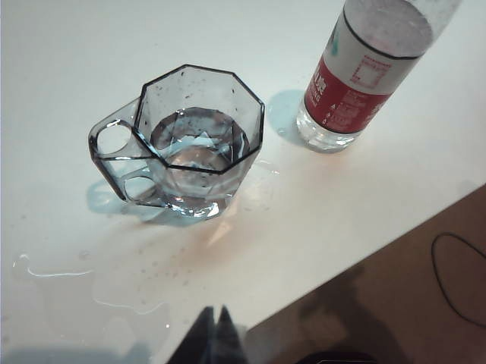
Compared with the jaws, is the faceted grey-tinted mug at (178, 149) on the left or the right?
left
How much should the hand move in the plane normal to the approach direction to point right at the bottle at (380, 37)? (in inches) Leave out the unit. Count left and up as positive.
[-3.7, 2.1]
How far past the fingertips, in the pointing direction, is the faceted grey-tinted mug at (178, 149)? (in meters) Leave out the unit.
0.205
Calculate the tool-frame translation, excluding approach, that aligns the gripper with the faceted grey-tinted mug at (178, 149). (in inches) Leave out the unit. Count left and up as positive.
[2.1, -1.5]
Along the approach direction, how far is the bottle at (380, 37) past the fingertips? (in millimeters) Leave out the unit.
179
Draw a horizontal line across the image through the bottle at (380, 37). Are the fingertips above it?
no
